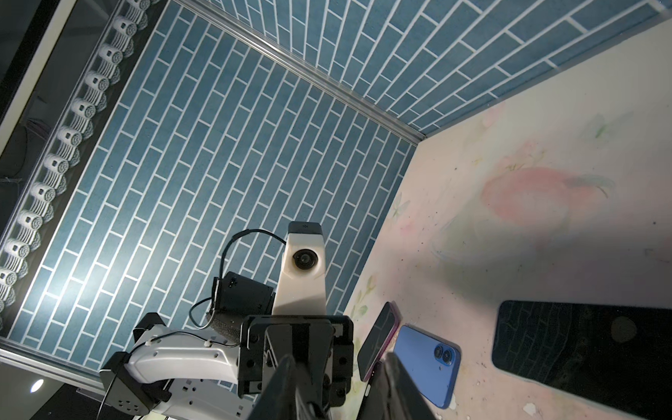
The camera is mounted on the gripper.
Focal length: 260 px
Where along the depth axis is the glossy black slab seen at (595, 356), counting from the camera? (Unit: mm)
=> 205mm
In this picture, how far from the camera is pixel (108, 395)? (Unit: mm)
=> 325mm
Work out how far pixel (423, 185) is from the camera's viewpoint. (Unit: mm)
=> 649mm
Find the depth of pixel (189, 296). (Unit: mm)
=> 757mm
What depth would a depth sensor at the camera report for pixel (166, 248)? (Unit: mm)
=> 745mm
distance from camera to pixel (275, 207)? (Unit: mm)
=> 797mm
